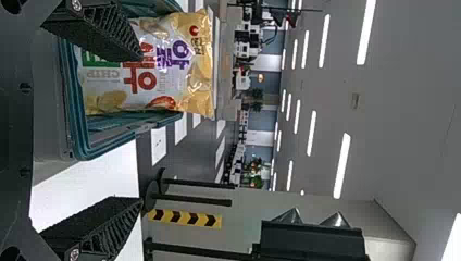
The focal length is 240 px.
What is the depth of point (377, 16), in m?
3.341
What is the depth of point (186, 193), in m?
3.081
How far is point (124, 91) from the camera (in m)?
0.366
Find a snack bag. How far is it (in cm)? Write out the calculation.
Location: (163, 82)
Edges: (142, 18), (145, 109)
Span in the image = sqrt((145 - 142)^2 + (109 - 18)^2) = 91 px
Physical span: about 14.6 cm
Distance from the camera = focal length * physical span / span in the image = 240 * 14.6 / 91 = 38.5 cm
